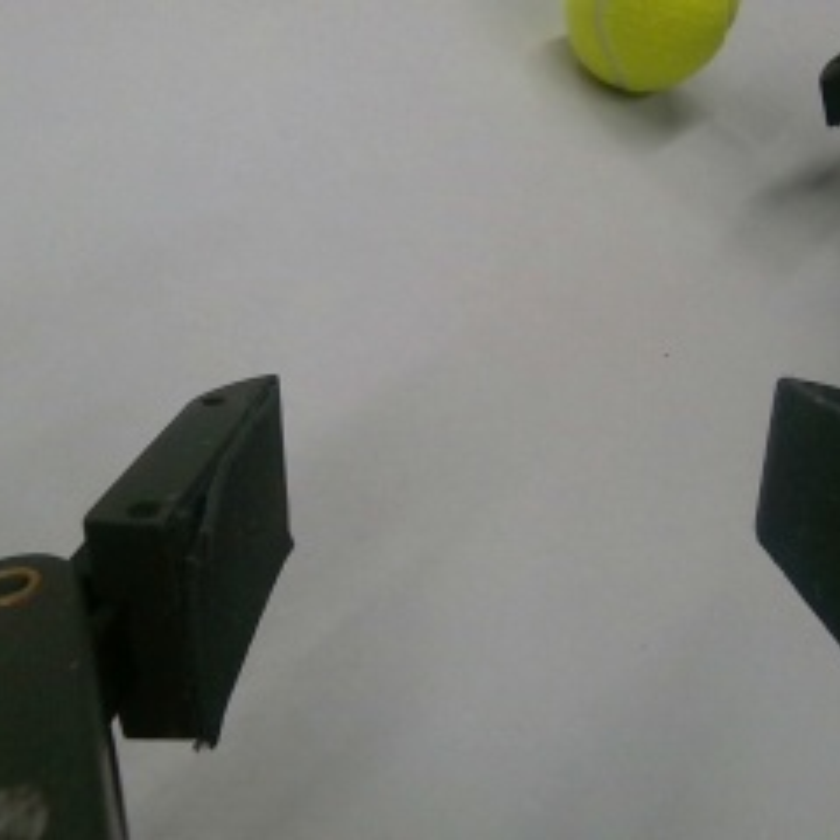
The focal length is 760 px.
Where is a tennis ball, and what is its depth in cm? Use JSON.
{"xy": [645, 43], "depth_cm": 27.9}
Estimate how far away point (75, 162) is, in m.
0.213
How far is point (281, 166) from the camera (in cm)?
23.7
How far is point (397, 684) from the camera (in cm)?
16.7
